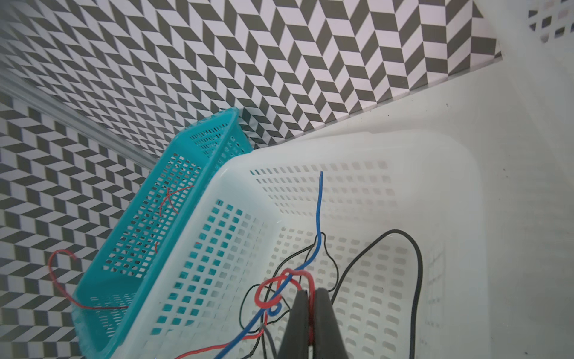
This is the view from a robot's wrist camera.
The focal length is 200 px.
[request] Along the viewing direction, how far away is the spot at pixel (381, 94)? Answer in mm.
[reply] 317mm.
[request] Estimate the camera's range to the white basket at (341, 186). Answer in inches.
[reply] 8.9in.
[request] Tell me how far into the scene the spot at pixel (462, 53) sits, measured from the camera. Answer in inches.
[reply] 10.0in.
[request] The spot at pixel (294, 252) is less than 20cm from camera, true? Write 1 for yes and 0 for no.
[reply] 0
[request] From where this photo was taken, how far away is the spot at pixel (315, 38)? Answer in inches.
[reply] 10.7in.
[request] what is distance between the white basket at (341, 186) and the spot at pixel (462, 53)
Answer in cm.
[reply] 22.8cm.
